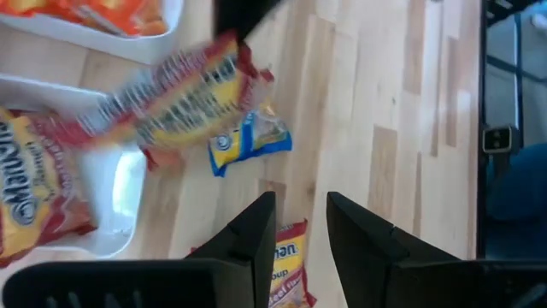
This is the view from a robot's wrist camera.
Input: How far in front of the tool tip does the packet @ <44, 213> sit along the gripper's axis, ignoring sideways offset? Roughly is fine.
Output: I'd say 3 inches.
Input: how far is the packet @ <44, 213> off the gripper centerline, left or right? Roughly is fine.
Output: Roughly 7 inches left.
